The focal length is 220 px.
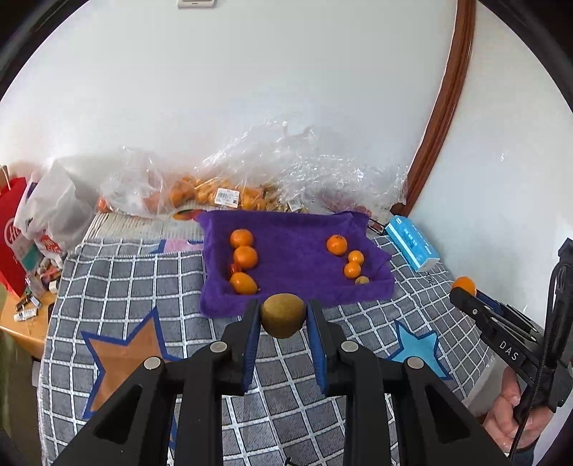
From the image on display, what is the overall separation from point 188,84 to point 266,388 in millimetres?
593

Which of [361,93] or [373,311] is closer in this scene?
[373,311]

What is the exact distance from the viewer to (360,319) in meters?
0.348

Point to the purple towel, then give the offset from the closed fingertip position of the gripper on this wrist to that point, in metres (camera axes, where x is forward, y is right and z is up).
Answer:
[289,247], offset (0.306, 0.014, 0.038)

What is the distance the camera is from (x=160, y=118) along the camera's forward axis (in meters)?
0.396

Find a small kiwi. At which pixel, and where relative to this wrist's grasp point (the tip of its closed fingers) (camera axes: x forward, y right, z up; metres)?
(362,279), offset (0.256, 0.148, -0.020)

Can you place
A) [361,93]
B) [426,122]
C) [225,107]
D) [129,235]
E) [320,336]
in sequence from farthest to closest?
[426,122] → [361,93] → [225,107] → [129,235] → [320,336]

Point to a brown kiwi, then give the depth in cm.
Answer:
[283,315], 10.8 cm

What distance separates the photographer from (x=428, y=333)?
33.9 centimetres

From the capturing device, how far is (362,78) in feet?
1.436

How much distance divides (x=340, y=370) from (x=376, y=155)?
2.332 ft

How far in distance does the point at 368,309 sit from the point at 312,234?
0.667 ft

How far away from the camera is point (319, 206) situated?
522 mm

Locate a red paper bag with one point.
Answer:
(10,230)

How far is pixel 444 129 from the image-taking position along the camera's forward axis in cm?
52.4

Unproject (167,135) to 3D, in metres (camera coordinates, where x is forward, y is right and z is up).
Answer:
(0.430, -0.279, 0.276)

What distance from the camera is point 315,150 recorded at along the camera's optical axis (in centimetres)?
51.9

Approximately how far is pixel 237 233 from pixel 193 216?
13.0 centimetres

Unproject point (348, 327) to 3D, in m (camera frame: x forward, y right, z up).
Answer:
(0.331, 0.106, -0.127)

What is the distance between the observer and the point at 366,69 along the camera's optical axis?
420 millimetres

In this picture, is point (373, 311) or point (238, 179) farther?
point (238, 179)
